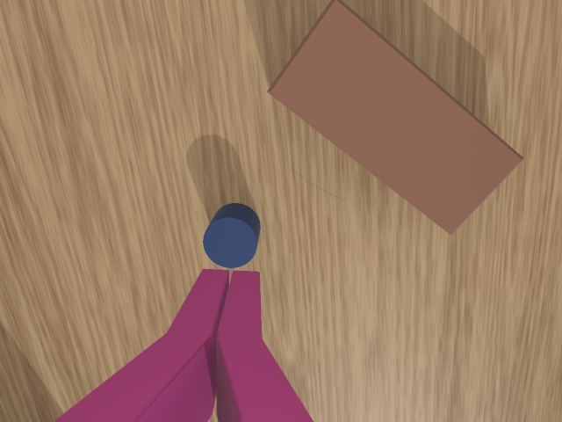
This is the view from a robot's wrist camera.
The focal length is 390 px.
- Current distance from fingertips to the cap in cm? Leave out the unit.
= 4.7
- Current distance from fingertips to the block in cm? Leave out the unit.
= 8.2
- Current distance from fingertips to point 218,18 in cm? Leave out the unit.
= 10.6
